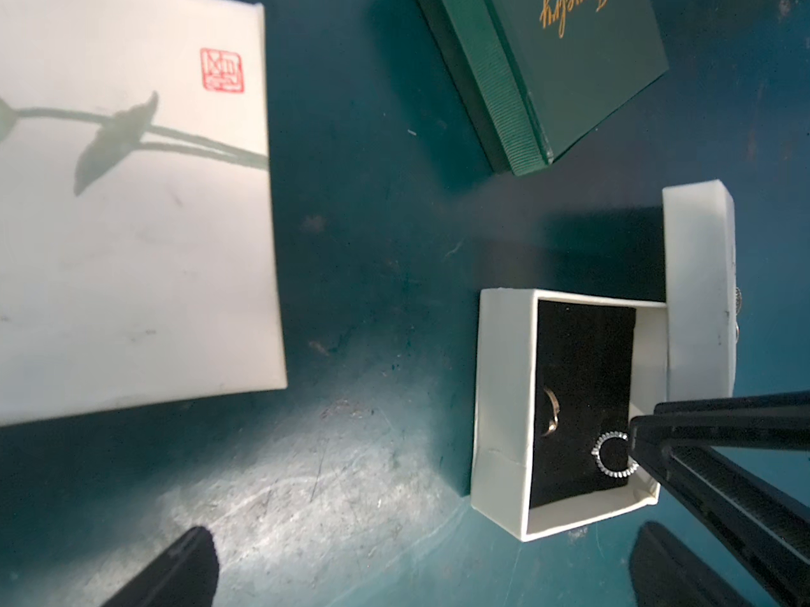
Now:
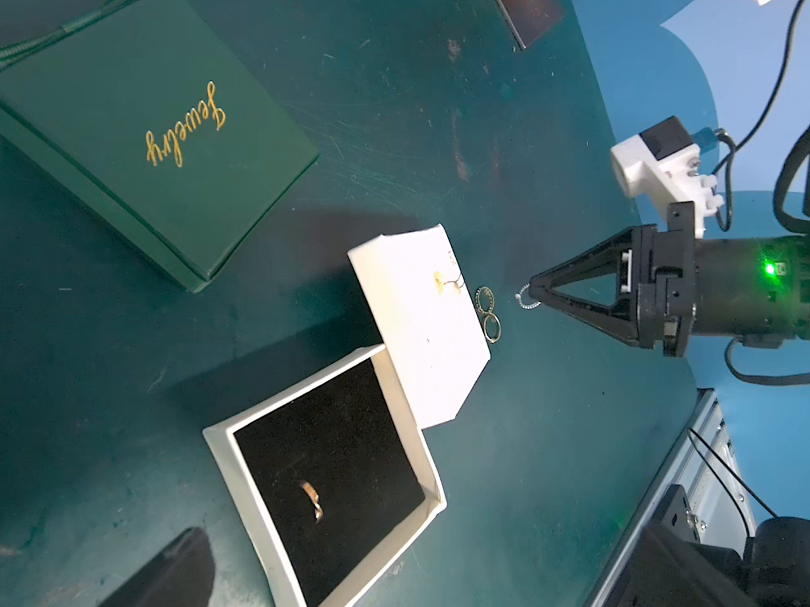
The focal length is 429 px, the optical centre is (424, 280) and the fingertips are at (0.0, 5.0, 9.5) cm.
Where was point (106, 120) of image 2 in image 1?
out of view
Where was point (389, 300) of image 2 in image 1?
[688, 258]
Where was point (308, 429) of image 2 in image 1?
[567, 343]
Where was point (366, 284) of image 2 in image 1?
[670, 230]
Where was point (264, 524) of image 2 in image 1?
[528, 397]
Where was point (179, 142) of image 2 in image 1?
[566, 12]
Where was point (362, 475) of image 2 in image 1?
[590, 420]
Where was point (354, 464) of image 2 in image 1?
[589, 404]
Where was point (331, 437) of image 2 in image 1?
[581, 365]
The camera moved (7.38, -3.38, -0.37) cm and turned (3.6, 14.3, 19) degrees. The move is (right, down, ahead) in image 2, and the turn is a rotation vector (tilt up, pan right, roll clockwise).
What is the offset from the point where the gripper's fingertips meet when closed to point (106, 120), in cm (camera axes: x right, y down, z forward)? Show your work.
Match in image 1: out of view, so can't triangulate
Depth by eye ≈ 14.7 cm
Right of the camera ≈ -11.0 cm
Down from the camera ≈ -5.2 cm
Offset = (right, down, depth) - fingertips = (-11.0, -5.2, 14.7) - (0.0, 5.0, 9.5) = (-11.0, -10.2, 5.2) cm
Between the fingers? no
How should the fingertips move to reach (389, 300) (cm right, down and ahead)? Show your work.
Match in image 1: (688, 258)
Lens distortion: small
With the camera's turn undone = (688, 258) rotated by (-3.6, -14.3, -19) degrees = (544, 227)
Parallax in x = 544 - 389 = 155 px
Pixels from centre = 544 - 424 = 120 px
Depth = (focal length · move right - pixels from centre · move ahead) / parallax = (429 · 7.38 - 120 · (-0.37)) / 155 = (3166.02 - (-44.4)) / 155 = 3210.42 / 155 = 20.7 cm
Right of the camera = (x - centre x) · depth / focal length = (389 - 424) · 20.7 / 429 = -1.7 cm
Down from the camera = (y - centre y) · depth / focal length = (300 - 280) · 20.7 / 429 = 1.0 cm
Offset = (right, down, depth) - fingertips = (-1.7, 1.0, 20.7) - (0.0, 5.0, 9.5) = (-1.7, -4.0, 11.2) cm
Between the fingers? no
